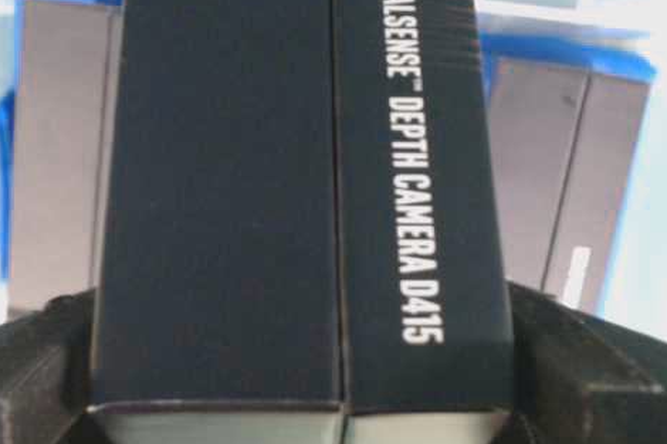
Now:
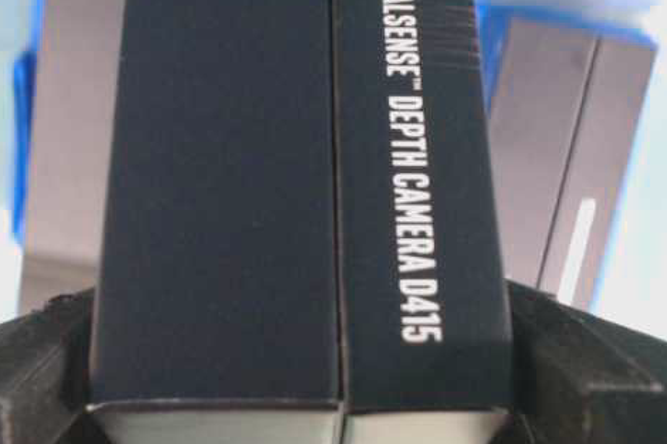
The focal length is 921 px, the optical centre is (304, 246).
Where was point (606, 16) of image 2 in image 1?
[599, 42]
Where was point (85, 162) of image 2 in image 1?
[69, 211]
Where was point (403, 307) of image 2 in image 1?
moved
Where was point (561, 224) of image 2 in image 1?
[556, 264]
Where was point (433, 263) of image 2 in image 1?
moved
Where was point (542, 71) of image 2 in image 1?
[533, 109]
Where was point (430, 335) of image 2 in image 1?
moved
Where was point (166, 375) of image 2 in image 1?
moved
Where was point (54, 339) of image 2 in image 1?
on the gripper
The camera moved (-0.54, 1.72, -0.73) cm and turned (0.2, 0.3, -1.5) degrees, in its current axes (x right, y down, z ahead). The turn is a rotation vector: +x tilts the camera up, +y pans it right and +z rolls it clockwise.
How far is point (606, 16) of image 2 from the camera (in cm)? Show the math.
Match in image 1: (599, 42)
Lens distortion: small
With the camera's turn undone = (599, 42) rotated by (-0.2, -0.3, 1.5) degrees = (599, 53)
Shift in y = 53 - 16 = 37 px
Pixels from centre = 53 - 246 = -193 px
Depth = (focal length × move down - pixels from centre × move ahead) / shift = (921 × 1.72 - (-193) × (-0.73)) / 37 = (1584.12 - 140.89) / 37 = 1443.23 / 37 = 39.0 cm
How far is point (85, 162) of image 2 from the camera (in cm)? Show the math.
Match in image 1: (69, 211)
Lens distortion: small
With the camera's turn undone = (69, 211) rotated by (-0.2, -0.3, 1.5) degrees = (65, 208)
Shift in y = 208 - 162 = 46 px
Pixels from centre = 208 - 246 = -38 px
Depth = (focal length × move down - pixels from centre × move ahead) / shift = (921 × 1.72 - (-38) × (-0.73)) / 46 = (1584.12 - 27.74) / 46 = 1556.38 / 46 = 33.8 cm
